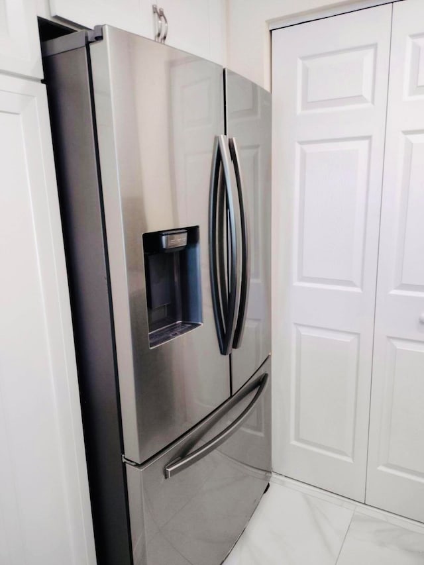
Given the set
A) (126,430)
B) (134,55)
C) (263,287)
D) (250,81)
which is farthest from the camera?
(263,287)

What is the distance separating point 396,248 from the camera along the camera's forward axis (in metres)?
1.58

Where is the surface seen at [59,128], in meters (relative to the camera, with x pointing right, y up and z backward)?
(-0.37, 0.37, -1.04)

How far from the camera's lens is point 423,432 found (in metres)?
1.66

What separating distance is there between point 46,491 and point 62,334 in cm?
41

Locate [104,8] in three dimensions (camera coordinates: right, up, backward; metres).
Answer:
(-0.27, 0.70, -1.08)

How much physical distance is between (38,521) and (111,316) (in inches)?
21.8

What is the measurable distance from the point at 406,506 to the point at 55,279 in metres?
1.67

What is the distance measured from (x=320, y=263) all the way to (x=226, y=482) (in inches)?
35.6

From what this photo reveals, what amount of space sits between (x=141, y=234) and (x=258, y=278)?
684 millimetres

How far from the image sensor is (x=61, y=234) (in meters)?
1.06

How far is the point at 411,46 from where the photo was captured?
1418 mm

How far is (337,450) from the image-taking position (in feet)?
6.14

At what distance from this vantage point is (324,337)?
1.78 meters

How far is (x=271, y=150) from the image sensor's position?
5.57 feet

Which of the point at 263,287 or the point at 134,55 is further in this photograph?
the point at 263,287

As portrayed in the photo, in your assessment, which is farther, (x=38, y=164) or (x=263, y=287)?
(x=263, y=287)

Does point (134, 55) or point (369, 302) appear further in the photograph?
point (369, 302)

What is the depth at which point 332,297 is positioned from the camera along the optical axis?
1727mm

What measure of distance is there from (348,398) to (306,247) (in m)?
0.66

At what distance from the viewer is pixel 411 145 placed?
1.49 metres

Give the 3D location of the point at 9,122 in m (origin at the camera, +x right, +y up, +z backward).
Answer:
(-0.43, 0.34, -0.91)

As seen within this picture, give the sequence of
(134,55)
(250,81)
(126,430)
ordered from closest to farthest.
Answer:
(134,55), (126,430), (250,81)
